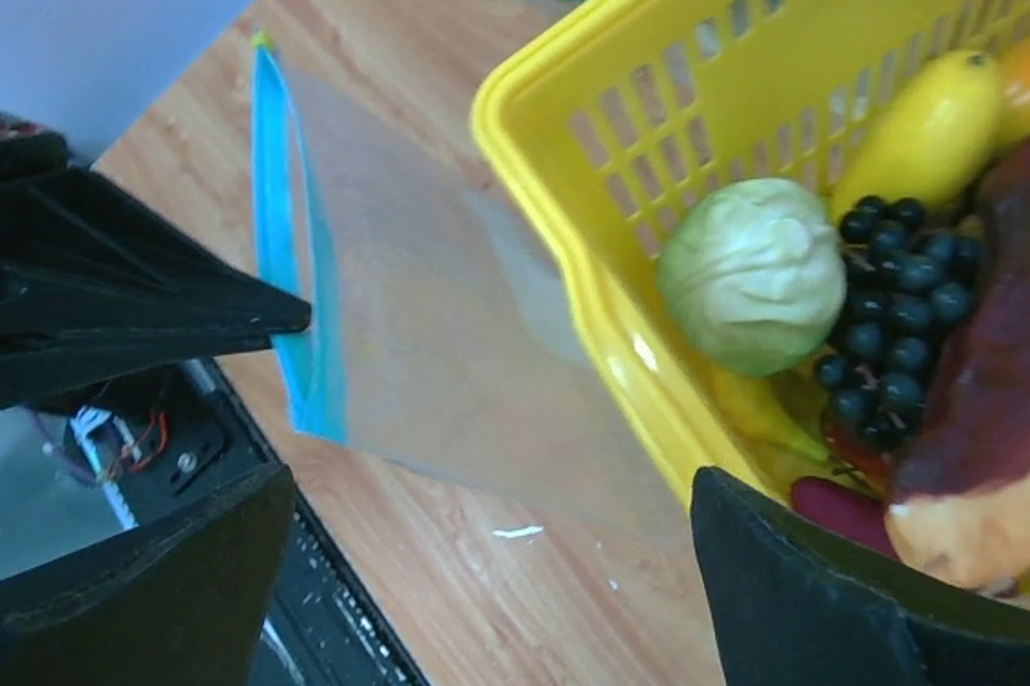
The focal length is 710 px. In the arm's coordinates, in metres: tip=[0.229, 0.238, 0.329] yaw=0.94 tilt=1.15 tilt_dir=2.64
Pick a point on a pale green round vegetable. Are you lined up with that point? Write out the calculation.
Pale green round vegetable: pixel (752, 274)
Going straight down, the gripper lands at: (652, 549)
Offset right in the image ≈ 0.067 m
Offset up in the image ≈ 0.117 m
Image right, in the arm's axes = (cos(yaw), sin(yaw)) = (cos(0.94), sin(0.94)) = (0.590, 0.808)
Image up, in the arm's axes = (-sin(yaw), cos(yaw)) = (-0.808, 0.590)
Move = offset right × image right + offset up × image up = 0.067 × (0.590, 0.808) + 0.117 × (-0.808, 0.590) = (-0.055, 0.123) m
Goal = tip + move = (0.229, 0.238) + (-0.055, 0.123) = (0.174, 0.361) m
Length of the move = √((-0.055)² + 0.123²) = 0.135 m
Lined up (within 0.02 m)? 0.135 ≥ 0.02, so no
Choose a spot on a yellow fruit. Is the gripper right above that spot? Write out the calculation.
Yellow fruit: pixel (929, 143)
Going straight down, the gripper lands at: (652, 549)
Offset right in the image ≈ 0.160 m
Offset up in the image ≈ 0.193 m
Image right, in the arm's axes = (cos(yaw), sin(yaw)) = (cos(0.94), sin(0.94)) = (0.590, 0.808)
Image up, in the arm's axes = (-sin(yaw), cos(yaw)) = (-0.808, 0.590)
Move = offset right × image right + offset up × image up = 0.160 × (0.590, 0.808) + 0.193 × (-0.808, 0.590) = (-0.062, 0.243) m
Goal = tip + move = (0.229, 0.238) + (-0.062, 0.243) = (0.167, 0.481) m
Length of the move = √((-0.062)² + 0.243²) = 0.251 m
Lined up (within 0.02 m)? 0.251 ≥ 0.02, so no
